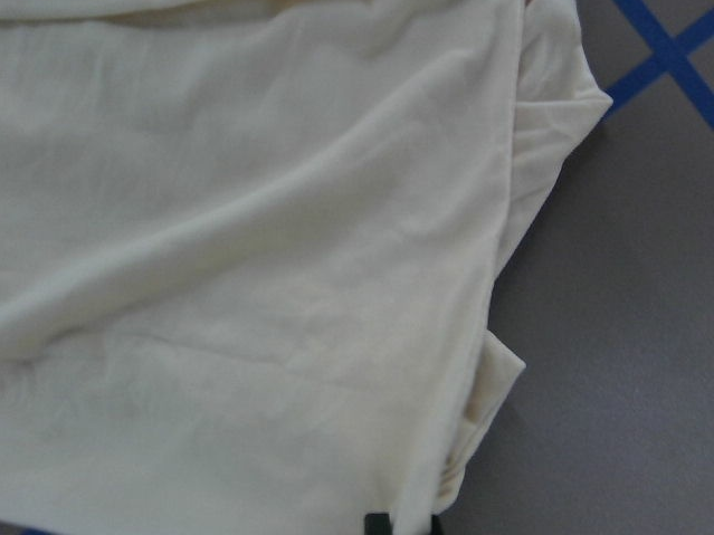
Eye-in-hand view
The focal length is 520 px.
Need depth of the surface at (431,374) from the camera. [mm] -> 198
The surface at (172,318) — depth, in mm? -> 221
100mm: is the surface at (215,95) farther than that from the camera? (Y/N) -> Y
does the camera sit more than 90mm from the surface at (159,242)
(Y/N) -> Y
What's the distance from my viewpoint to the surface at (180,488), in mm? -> 212
